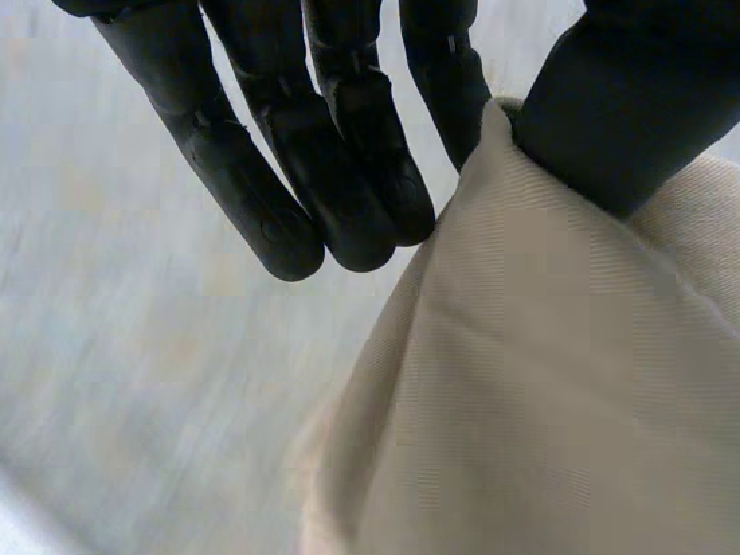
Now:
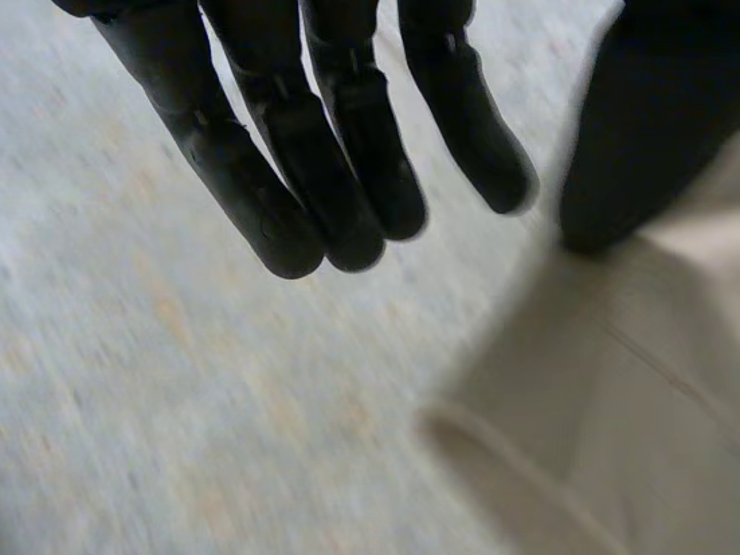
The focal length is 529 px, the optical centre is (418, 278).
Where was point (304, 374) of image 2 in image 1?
[232, 242]
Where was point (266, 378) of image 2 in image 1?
[196, 249]
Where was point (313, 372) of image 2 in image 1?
[241, 239]
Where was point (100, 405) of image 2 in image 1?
[28, 295]
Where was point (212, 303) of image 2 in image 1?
[126, 185]
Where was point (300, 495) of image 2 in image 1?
[247, 345]
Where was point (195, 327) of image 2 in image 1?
[113, 210]
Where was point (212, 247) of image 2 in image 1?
[114, 130]
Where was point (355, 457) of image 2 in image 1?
[291, 307]
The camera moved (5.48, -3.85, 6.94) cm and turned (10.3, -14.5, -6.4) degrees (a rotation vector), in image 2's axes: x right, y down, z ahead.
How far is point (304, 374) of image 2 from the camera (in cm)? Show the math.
Match in image 1: (232, 242)
Lens distortion: small
Without the rotation = (232, 242) rotated by (-10.3, 14.5, 6.4) degrees = (372, 325)
Disparity in x = 372 - 304 = 68 px
Pixels from centre = 372 - 418 = -46 px
Depth = (focal length * move right - pixels from centre * move ahead) / disparity = (529 * 5.48 - (-46) * 6.94) / 68 = (2898.92 - (-319.24)) / 68 = 3218.16 / 68 = 47.3 cm
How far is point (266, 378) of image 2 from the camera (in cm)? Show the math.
Match in image 1: (196, 249)
Lens distortion: small
Without the rotation = (196, 249) rotated by (-10.3, 14.5, 6.4) degrees = (340, 328)
Disparity in x = 340 - 266 = 74 px
Pixels from centre = 340 - 418 = -78 px
Depth = (focal length * move right - pixels from centre * move ahead) / disparity = (529 * 5.48 - (-78) * 6.94) / 74 = (2898.92 - (-541.32)) / 74 = 3440.24 / 74 = 46.5 cm
